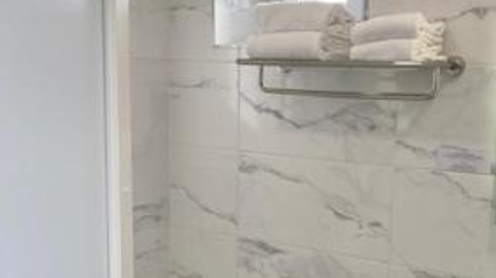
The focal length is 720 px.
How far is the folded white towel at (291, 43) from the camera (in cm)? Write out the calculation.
Opposite edges: (245, 45), (349, 45)
Real size: about 30.5 cm
Size in pixels = 349 - 245 = 104 px
Depth = focal length * real size / size in pixels = 720 * 30.5 / 104 = 211.2 cm
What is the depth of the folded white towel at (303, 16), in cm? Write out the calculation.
Opposite edges: (254, 17), (351, 15)
Real size: about 28.6 cm
Size in pixels = sqrt((351 - 254)^2 + (17 - 15)^2) = 97 px
Depth = focal length * real size / size in pixels = 720 * 28.6 / 97 = 212.3 cm
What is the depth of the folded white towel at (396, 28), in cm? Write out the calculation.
Opposite edges: (350, 30), (444, 27)
Real size: about 25.8 cm
Size in pixels = sqrt((444 - 350)^2 + (30 - 27)^2) = 94 px
Depth = focal length * real size / size in pixels = 720 * 25.8 / 94 = 197.6 cm
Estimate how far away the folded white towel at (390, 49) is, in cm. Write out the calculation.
Opposite edges: (349, 50), (443, 50)
Real size: about 25.6 cm
Size in pixels = 443 - 349 = 94 px
Depth = focal length * real size / size in pixels = 720 * 25.6 / 94 = 196.1 cm
